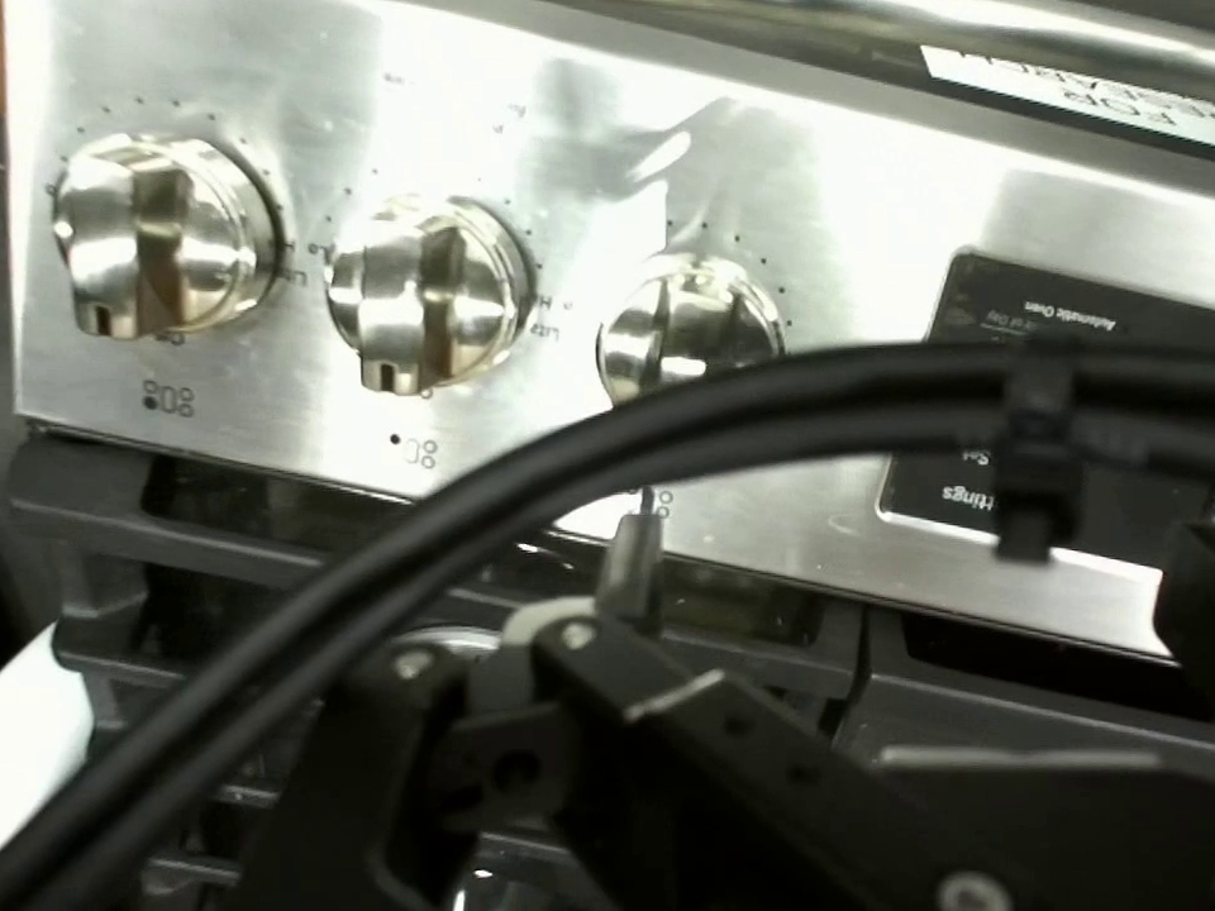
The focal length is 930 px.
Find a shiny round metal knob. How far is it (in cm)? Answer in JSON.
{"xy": [163, 223], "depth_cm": 22.6}
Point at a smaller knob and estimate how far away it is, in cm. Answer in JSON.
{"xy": [691, 327], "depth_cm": 23.1}
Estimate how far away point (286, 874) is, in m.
0.08
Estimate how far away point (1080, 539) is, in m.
0.28
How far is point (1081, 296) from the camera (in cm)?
25.1
